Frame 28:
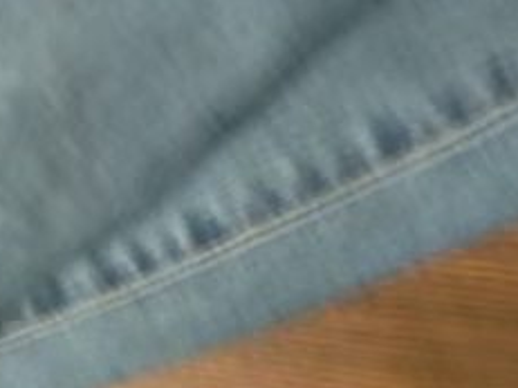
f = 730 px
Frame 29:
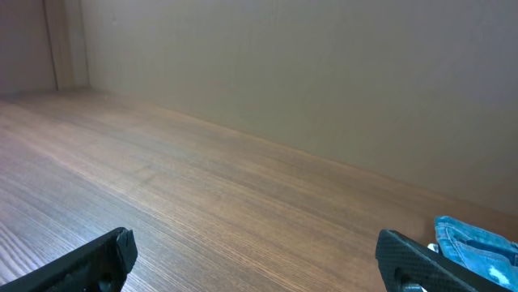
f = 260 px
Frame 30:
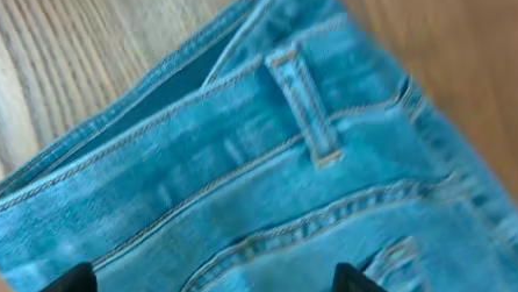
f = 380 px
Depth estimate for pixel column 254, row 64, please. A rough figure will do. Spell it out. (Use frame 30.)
nineteen centimetres

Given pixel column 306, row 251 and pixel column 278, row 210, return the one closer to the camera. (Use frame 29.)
pixel column 306, row 251

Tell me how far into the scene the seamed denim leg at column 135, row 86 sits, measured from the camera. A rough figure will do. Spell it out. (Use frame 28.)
sixteen centimetres

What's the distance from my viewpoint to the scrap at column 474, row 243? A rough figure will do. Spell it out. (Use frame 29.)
thirty-six centimetres

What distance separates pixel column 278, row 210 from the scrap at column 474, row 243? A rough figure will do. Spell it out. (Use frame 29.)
twenty-seven centimetres

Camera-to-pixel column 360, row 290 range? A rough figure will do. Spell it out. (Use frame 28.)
sixteen centimetres

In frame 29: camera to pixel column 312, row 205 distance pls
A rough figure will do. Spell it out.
forty-five centimetres

